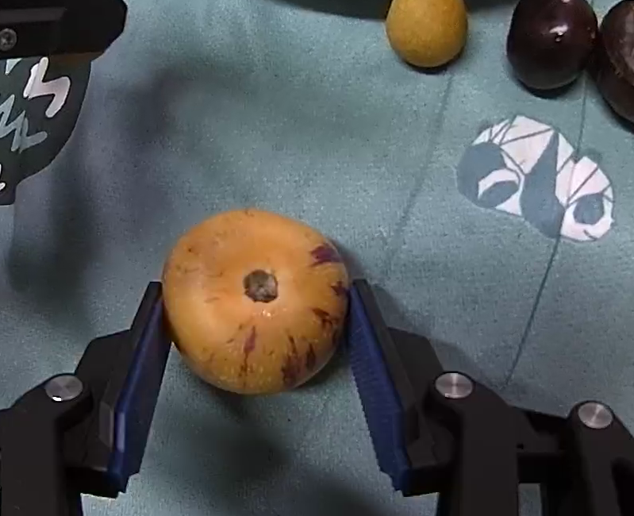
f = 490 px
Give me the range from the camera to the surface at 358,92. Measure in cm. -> 14.7
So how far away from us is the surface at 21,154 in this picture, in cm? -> 17.7
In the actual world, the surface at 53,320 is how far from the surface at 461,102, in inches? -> 6.0
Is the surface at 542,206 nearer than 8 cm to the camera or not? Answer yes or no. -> no
